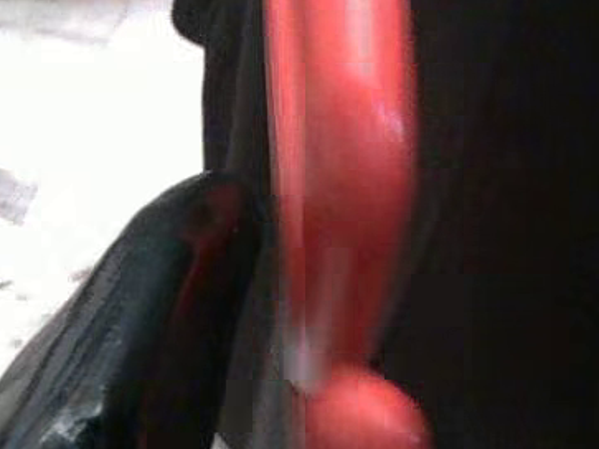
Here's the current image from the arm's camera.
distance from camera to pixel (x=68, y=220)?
859 mm.
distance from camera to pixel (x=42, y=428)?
59 mm.
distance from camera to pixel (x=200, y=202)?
80 mm.
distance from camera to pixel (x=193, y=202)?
80 mm.
